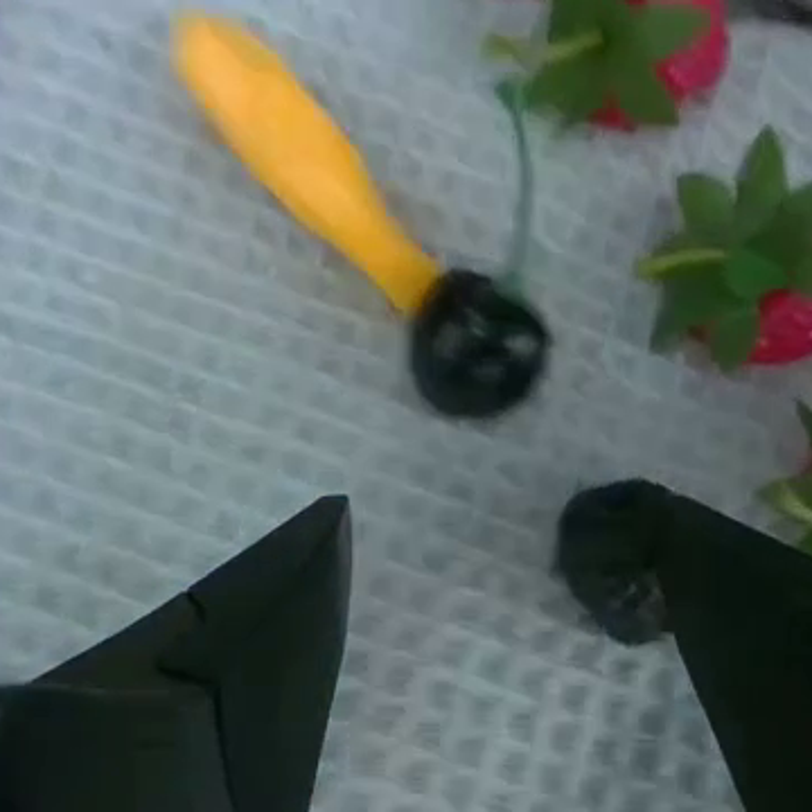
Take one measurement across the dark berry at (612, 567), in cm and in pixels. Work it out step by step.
Physical size ≈ 2.4 cm
Edges: (608, 633), (618, 480)
Size in pixels = √((618 - 608)² + (633 - 480)²) = 153 px
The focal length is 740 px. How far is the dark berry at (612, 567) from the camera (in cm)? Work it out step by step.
Depth = focal length × physical size / size in pixels = 740 × 2.4 / 153 = 11.6 cm
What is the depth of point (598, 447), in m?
0.131
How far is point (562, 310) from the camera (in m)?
0.137
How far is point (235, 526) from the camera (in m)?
0.123
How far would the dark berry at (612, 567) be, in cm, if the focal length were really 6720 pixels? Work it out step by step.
Depth = focal length × physical size / size in pixels = 6720 × 2.4 / 153 = 105.4 cm
